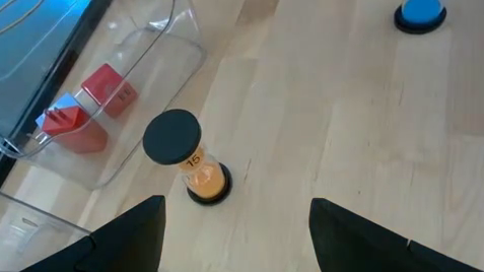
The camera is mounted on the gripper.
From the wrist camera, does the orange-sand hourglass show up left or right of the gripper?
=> left
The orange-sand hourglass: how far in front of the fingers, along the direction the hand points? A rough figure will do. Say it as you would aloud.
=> fourteen centimetres
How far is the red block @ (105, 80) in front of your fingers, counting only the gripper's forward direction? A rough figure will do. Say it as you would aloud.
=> thirty-two centimetres
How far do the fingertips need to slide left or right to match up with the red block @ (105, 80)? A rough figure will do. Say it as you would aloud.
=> left fourteen centimetres
